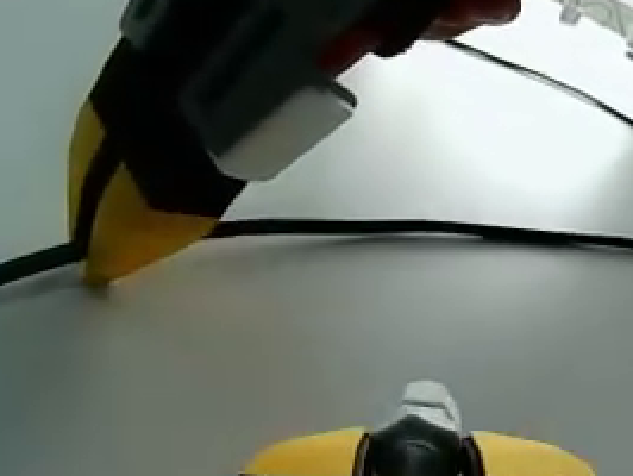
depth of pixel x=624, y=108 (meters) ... 0.545
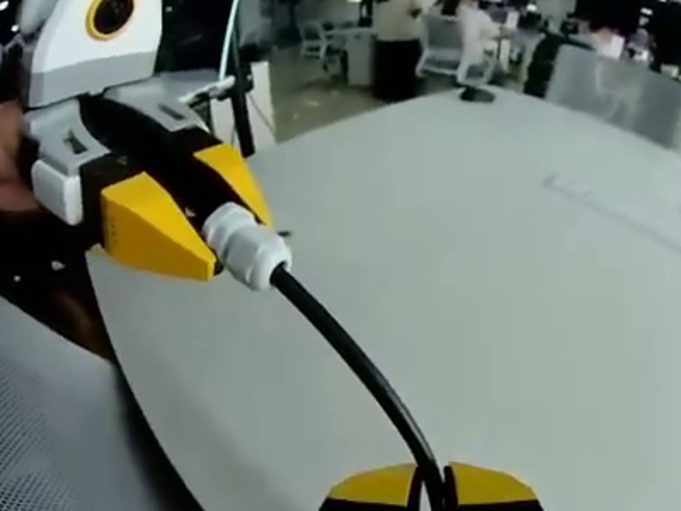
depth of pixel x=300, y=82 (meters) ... 4.294
